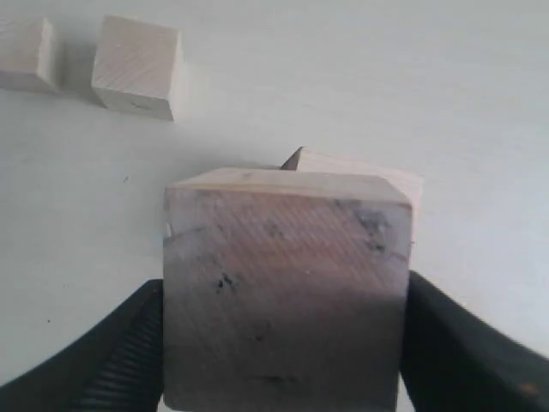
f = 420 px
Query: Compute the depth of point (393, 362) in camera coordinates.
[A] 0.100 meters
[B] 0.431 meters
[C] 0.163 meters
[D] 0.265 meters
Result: A
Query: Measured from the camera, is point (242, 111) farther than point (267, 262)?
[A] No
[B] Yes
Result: B
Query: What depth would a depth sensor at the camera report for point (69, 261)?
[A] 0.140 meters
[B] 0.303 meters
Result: B
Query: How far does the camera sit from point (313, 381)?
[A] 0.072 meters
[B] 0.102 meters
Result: B
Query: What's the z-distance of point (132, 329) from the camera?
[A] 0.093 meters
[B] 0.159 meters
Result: A
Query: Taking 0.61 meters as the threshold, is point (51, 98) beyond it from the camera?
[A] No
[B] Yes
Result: A
